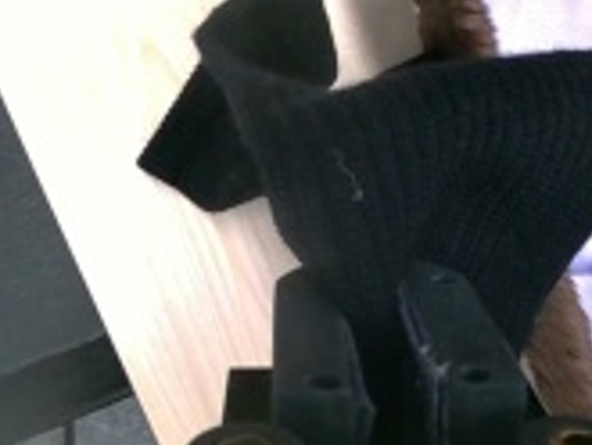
Which is closer to where the photo was taken from, the point at 159,339 or the point at 77,414?
the point at 159,339
How far is the point at 385,299 to the point at 77,202? Measure in millimetres. Don't use digits.
two hundred seventy-seven millimetres
The point at 91,314 to the point at 260,281, how far? Measure in millimetres. Don't use digits.
one hundred seventy-four millimetres
Find the depth of the point at 385,299. Measure in millimetres. Don't use digits.
one hundred six millimetres
Need depth of the point at 378,181 from the camera. Measure in millimetres. Don't use digits.
one hundred twelve millimetres
How far away from the viewer does the point at 77,202 sit? Measure in millimetres. Don't use digits.
three hundred fifty-nine millimetres
Say how far the point at 378,181 is from the point at 159,339. Measure in millimetres. Don't use digits.
two hundred seventy-one millimetres
